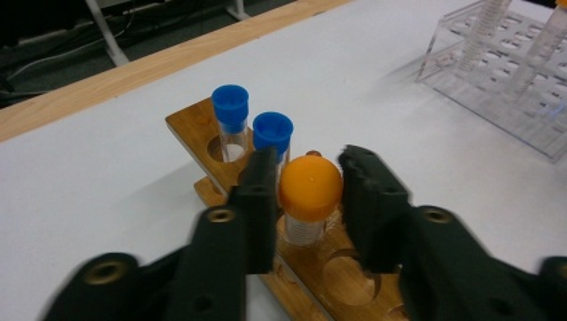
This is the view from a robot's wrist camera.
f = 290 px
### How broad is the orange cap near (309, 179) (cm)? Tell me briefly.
Edge to edge, the orange cap near (309, 179) spans 2 cm.

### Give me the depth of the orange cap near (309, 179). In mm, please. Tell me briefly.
The orange cap near (309, 179) is at a depth of 84 mm.

